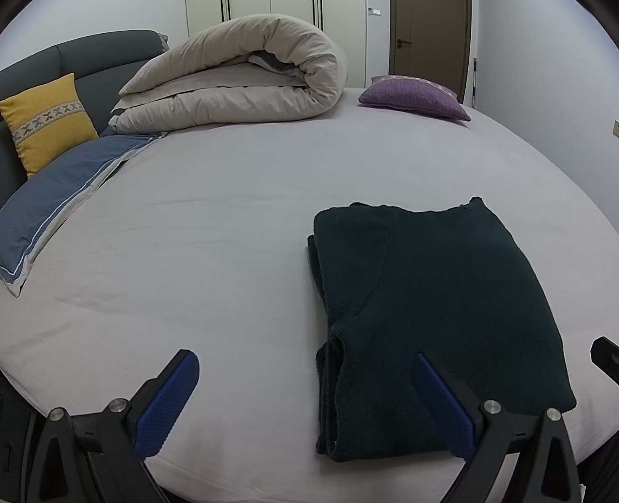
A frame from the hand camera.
the spot at pixel (383, 472) / the spot at pixel (362, 321) distance (millimetres) = 108
the spot at pixel (144, 198) / the spot at pixel (502, 191) distance (millimetres) = 690
the spot at pixel (100, 276) / the spot at pixel (313, 477) distance (millimetres) = 336
sensor-to-spot at pixel (313, 477) distance (millimetres) = 117
distance from camera to the spot at pixel (362, 321) (millimetres) = 171
measured depth of the spot at pixel (100, 276) (millimetres) = 260
measured depth of the spot at pixel (502, 191) (millimetres) = 402
camera depth of the spot at pixel (144, 198) (millimetres) = 406
